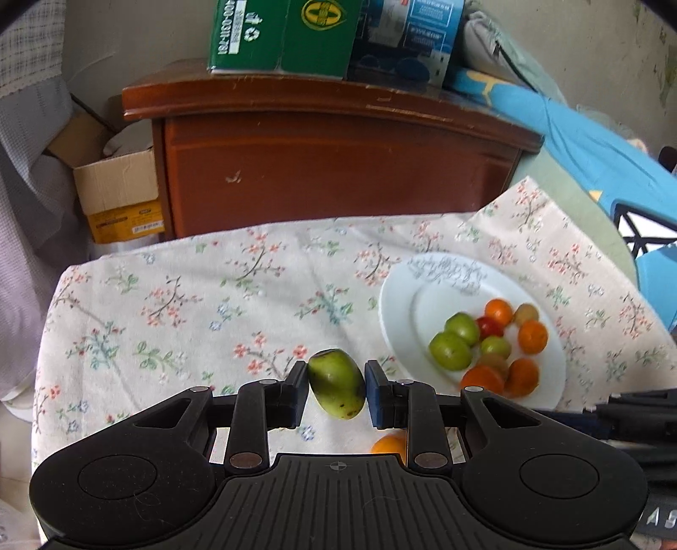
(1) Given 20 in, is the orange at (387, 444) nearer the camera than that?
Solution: Yes
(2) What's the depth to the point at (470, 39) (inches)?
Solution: 14.4 in
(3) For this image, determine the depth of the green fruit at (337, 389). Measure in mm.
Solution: 135 mm
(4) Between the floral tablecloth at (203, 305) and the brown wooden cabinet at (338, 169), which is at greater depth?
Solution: The brown wooden cabinet
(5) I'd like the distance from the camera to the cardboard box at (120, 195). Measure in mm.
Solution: 327 mm
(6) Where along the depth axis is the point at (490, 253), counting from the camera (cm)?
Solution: 37.8 cm
